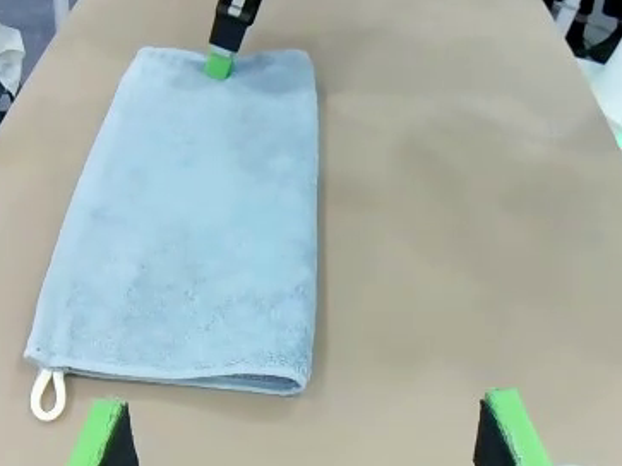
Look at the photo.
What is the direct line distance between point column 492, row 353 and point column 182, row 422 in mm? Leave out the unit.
212
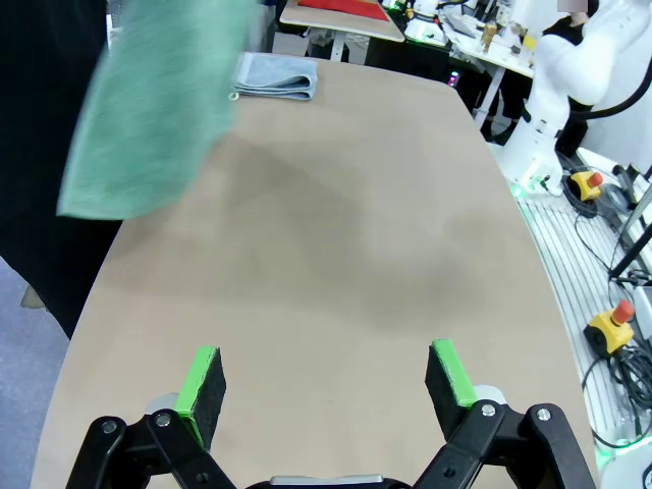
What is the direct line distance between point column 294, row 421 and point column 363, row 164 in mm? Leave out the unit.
407
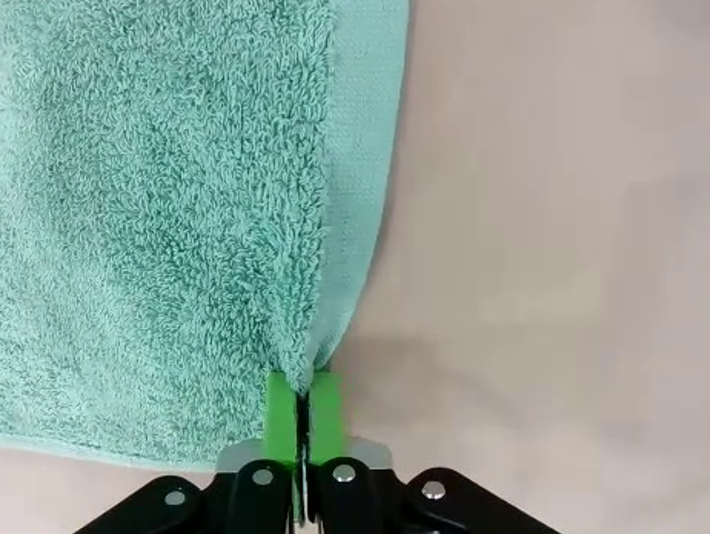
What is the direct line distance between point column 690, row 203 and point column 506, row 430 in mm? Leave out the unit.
88
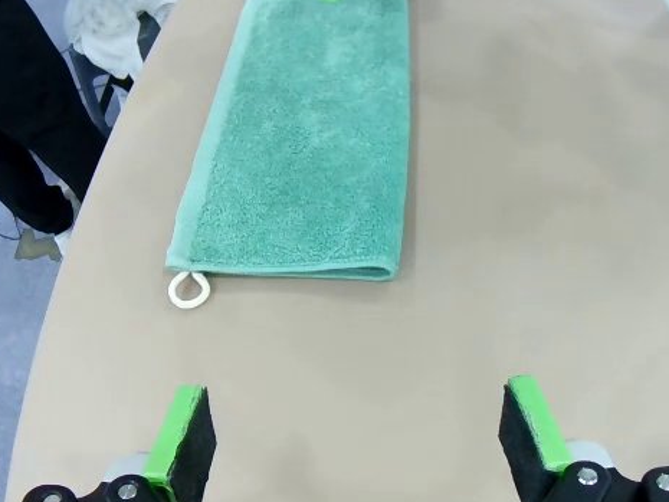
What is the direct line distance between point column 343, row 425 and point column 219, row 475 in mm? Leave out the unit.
87
